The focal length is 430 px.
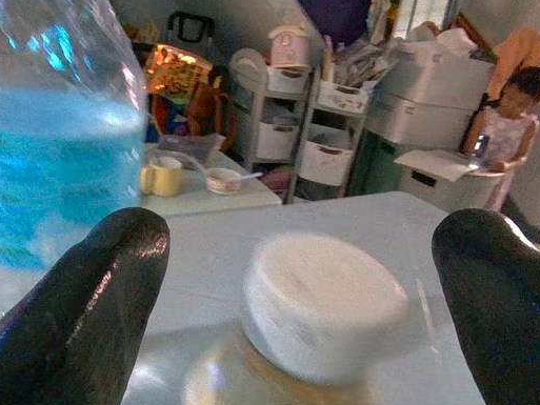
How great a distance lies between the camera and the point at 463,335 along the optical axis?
8.9 cm

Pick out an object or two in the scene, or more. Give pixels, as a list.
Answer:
- water bottle (40, 120)
- small yellowish bottle (307, 332)

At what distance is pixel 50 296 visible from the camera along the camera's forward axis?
64mm

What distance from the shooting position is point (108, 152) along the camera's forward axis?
0.14 meters

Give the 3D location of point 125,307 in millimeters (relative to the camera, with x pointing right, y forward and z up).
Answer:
(-26, 77, -19)

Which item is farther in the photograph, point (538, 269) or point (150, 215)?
point (150, 215)

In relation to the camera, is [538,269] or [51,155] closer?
[538,269]

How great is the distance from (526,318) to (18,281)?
0.487 feet

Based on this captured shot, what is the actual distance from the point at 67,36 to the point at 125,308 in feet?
0.31

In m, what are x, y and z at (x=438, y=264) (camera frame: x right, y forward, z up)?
(0.039, 0.100, -0.015)

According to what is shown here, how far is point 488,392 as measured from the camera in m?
0.08

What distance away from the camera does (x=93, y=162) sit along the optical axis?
13.5 cm

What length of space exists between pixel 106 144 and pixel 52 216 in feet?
0.09

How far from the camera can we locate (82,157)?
0.13 metres

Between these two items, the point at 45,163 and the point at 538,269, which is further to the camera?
the point at 45,163

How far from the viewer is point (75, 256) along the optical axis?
0.07 meters

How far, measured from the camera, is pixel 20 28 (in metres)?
0.13

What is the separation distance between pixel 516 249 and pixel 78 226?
0.12 metres
